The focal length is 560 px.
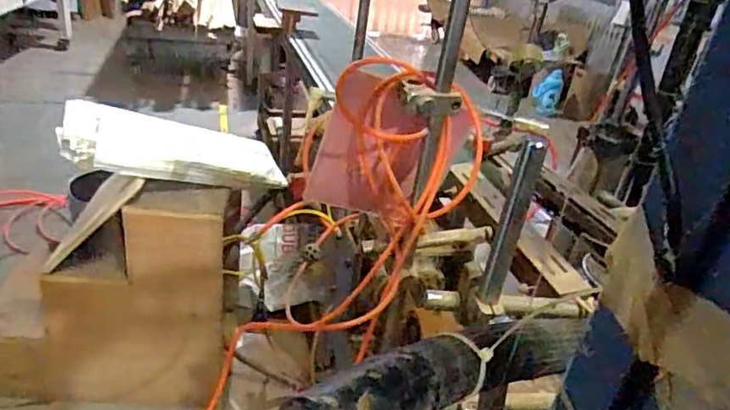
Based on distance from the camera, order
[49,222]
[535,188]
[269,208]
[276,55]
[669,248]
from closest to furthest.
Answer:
[669,248]
[535,188]
[269,208]
[49,222]
[276,55]

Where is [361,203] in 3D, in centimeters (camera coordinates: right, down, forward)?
(-0.8, -0.2, 103.7)

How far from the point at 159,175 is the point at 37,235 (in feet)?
4.226

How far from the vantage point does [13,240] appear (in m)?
2.315

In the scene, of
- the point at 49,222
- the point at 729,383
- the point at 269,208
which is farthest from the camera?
the point at 49,222

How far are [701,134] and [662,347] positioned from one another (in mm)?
91

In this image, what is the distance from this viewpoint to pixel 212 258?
147.0 centimetres

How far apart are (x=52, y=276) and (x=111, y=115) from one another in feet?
1.472

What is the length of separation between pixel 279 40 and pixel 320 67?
0.226 m

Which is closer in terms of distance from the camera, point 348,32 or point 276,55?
point 348,32

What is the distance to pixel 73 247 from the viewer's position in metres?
1.504

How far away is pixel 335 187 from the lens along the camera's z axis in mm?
1012

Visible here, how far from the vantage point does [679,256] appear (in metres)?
0.238

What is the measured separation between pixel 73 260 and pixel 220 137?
1.731 ft

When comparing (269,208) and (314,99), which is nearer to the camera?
(314,99)

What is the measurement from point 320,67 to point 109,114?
1.432 metres

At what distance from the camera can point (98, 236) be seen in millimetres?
1471

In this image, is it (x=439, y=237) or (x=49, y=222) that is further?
(x=49, y=222)

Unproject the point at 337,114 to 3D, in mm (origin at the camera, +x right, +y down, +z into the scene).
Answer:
(-43, -139, 864)

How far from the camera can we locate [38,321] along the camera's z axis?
5.167 ft

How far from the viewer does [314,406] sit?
10.14 inches

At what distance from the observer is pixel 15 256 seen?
2.232 m

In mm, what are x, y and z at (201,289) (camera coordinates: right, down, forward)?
(-454, 235, 1531)
